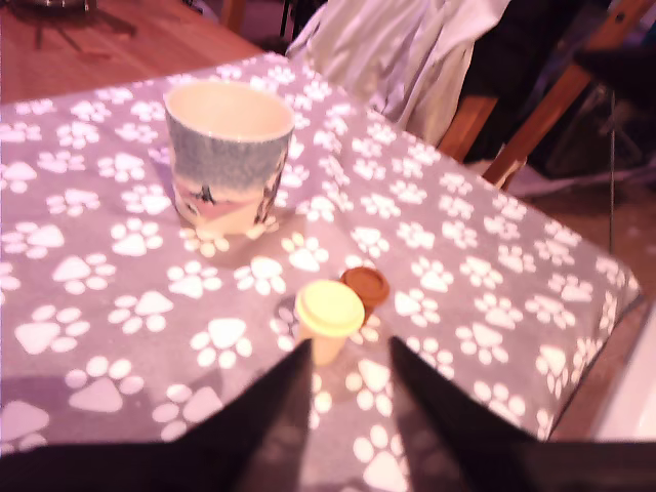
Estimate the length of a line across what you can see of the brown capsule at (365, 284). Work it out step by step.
True size ~ 2.9 cm
Edge pixels: (355, 266), (378, 306)
Size in pixels = sqrt((378 - 355)**2 + (306 - 266)**2) = 46 px
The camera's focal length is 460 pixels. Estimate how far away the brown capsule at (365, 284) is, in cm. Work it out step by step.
Distance from the camera = focal length * true size / size in pixels = 460 * 2.9 / 46 = 29.0 cm
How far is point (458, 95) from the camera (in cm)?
59.0
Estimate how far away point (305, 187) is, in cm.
38.4
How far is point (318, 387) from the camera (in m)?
0.25
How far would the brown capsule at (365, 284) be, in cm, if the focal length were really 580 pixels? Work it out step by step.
Distance from the camera = focal length * true size / size in pixels = 580 * 2.9 / 46 = 36.6 cm
